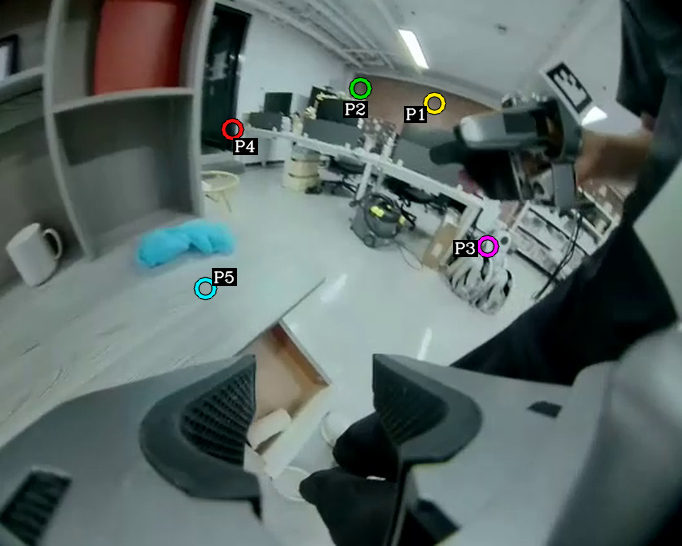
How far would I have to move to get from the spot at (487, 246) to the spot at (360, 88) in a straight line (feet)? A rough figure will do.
Somewhere around 15 feet.
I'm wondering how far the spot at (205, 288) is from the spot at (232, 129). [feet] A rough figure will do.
About 12 feet, straight-line.
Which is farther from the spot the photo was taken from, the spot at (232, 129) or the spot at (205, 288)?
The spot at (232, 129), I'd say.
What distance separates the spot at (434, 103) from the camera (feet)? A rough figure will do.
Close to 10 feet.
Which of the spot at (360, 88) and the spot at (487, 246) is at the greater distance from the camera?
The spot at (360, 88) is the more distant one.
